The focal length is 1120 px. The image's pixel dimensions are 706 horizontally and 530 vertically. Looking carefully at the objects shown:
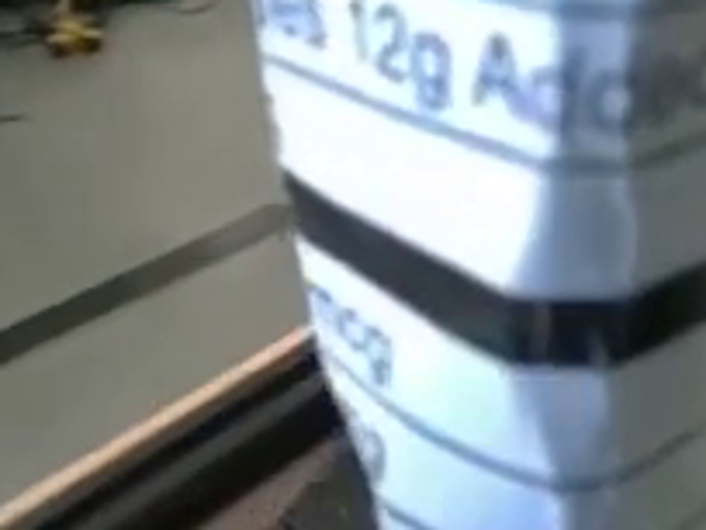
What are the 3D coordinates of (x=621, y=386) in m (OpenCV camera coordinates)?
(0.012, 0.005, 0.051)

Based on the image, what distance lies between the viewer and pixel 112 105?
7.897ft

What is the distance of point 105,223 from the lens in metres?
2.029

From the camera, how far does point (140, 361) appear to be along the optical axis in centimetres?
170.7

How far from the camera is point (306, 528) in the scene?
0.243ft

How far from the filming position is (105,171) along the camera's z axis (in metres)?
2.183

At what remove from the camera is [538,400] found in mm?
51

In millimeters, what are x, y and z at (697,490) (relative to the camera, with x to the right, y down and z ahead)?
(17, 11, 55)

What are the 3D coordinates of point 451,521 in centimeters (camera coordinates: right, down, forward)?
(0.5, 1.3, 5.7)

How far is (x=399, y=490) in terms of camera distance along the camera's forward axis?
5.8 cm

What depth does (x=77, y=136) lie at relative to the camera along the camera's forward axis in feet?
7.559

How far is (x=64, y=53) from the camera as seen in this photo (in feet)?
8.586
